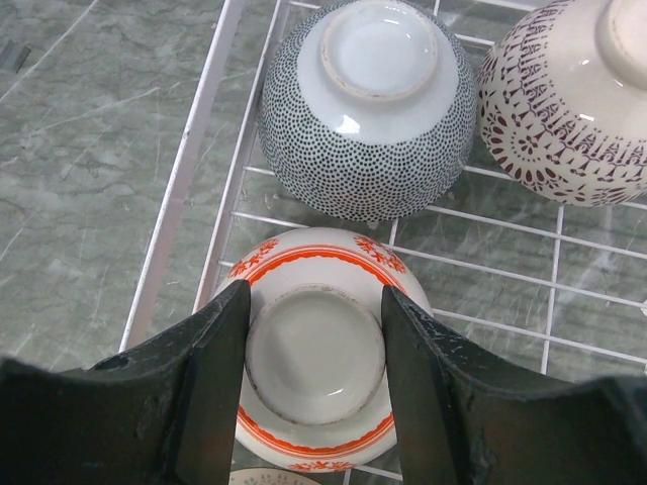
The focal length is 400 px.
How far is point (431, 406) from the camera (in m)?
0.085
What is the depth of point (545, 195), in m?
0.204
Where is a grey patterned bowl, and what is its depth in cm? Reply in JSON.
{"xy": [367, 120], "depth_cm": 16.4}
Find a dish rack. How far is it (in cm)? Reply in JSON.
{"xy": [174, 209], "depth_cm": 14.9}
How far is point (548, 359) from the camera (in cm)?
23.5
